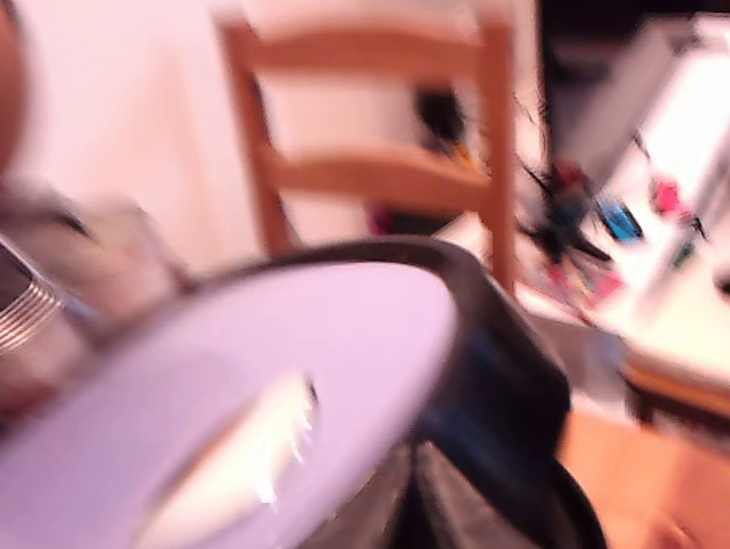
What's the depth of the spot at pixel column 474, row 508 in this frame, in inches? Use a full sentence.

The camera is separated from the spot at pixel column 474, row 508 by 4.0 inches.

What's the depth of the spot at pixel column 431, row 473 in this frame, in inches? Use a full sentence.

The camera is separated from the spot at pixel column 431, row 473 by 4.5 inches.

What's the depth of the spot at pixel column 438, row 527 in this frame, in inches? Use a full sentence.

The camera is separated from the spot at pixel column 438, row 527 by 3.9 inches.

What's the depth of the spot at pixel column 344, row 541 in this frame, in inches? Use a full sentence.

The camera is separated from the spot at pixel column 344, row 541 by 3.7 inches.

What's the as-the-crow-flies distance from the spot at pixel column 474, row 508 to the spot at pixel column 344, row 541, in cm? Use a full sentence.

The 3D distance between the spot at pixel column 474, row 508 and the spot at pixel column 344, row 541 comes to 2.0 centimeters.

